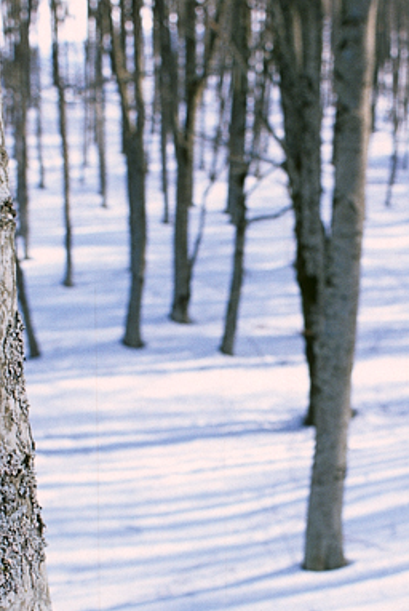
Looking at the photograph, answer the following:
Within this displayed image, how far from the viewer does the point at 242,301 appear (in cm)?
1705

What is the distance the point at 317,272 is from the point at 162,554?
12.8 ft

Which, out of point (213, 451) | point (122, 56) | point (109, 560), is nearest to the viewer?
point (109, 560)

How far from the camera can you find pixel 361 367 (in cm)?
1195

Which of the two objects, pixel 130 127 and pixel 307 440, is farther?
pixel 130 127

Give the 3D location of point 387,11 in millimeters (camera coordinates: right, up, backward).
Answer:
(6477, 10084, -30760)

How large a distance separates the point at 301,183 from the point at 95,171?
24079 millimetres

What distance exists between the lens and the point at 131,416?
10204 millimetres

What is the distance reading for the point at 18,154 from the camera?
21.0m

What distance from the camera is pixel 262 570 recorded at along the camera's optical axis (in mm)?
5395

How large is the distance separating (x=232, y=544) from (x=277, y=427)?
360 cm

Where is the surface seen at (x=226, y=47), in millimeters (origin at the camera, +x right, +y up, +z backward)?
(393, 4074, -14340)

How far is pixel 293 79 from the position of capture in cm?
872

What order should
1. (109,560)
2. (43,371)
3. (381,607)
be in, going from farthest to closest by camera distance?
(43,371)
(109,560)
(381,607)

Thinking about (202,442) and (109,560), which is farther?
(202,442)

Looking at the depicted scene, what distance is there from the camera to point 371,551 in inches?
215

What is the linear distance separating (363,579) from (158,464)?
3.65 m

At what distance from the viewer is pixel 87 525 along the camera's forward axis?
670cm

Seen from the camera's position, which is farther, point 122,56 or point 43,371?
point 122,56

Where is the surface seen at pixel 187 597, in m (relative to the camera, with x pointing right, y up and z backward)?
(-0.11, -1.84, -5.11)

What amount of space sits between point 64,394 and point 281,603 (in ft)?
22.9

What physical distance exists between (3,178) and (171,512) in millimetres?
6487

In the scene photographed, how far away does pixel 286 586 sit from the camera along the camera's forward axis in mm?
5024
